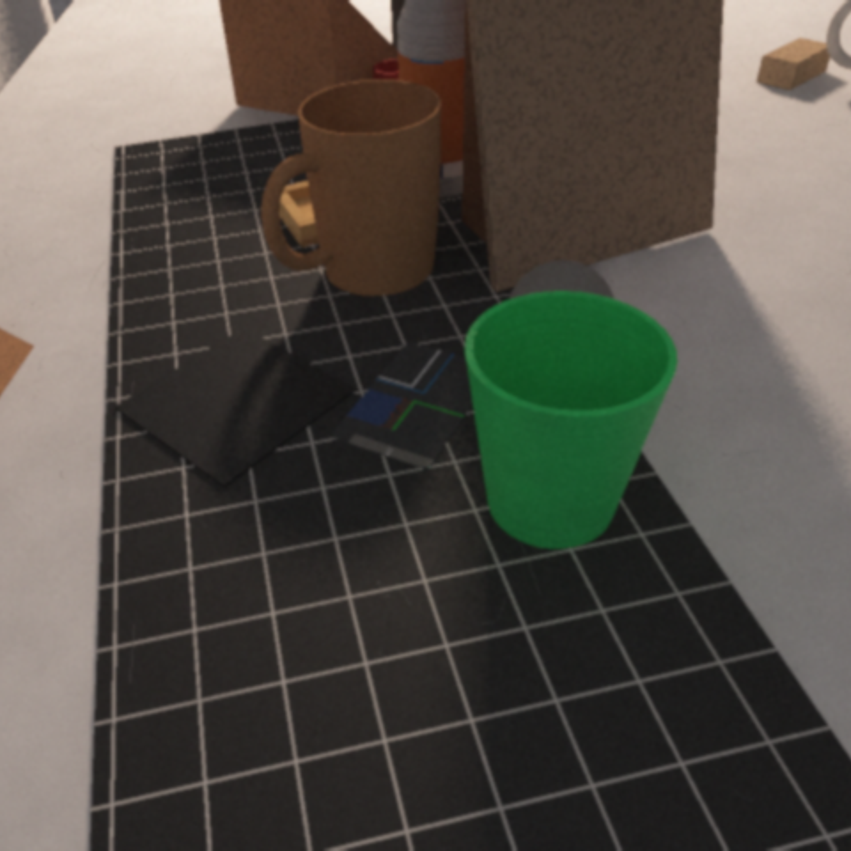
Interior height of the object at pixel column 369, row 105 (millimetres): 99
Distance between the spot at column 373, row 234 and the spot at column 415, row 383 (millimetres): 96
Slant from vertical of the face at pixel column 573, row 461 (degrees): 8
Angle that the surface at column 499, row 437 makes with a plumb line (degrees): 8
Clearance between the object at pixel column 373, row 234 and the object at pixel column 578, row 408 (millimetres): 142
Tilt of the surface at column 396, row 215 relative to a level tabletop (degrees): 87
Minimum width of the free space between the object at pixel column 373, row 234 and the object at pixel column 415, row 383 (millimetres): 52
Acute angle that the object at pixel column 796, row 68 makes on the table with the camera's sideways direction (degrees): 43
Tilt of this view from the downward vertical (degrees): 48
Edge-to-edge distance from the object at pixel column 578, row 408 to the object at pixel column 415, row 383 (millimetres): 30
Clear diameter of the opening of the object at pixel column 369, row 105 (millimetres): 76
